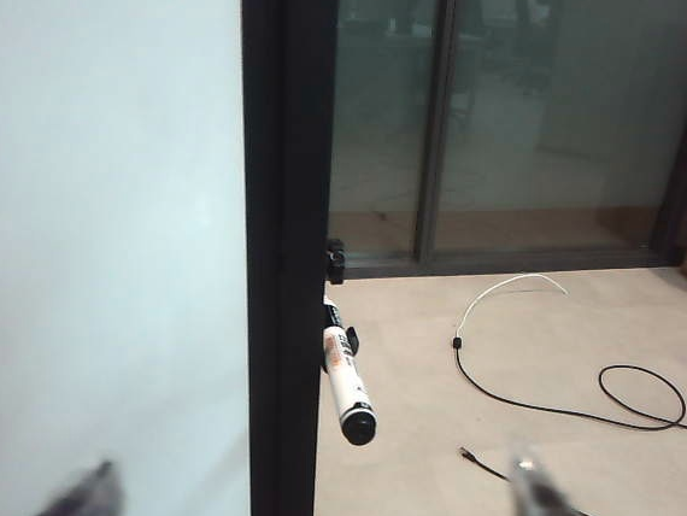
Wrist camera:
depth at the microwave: Microwave not visible.
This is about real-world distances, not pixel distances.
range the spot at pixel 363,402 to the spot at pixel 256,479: 0.123 m.
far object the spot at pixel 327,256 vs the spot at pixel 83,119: The spot at pixel 327,256.
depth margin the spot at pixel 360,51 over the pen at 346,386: 1.512 m.
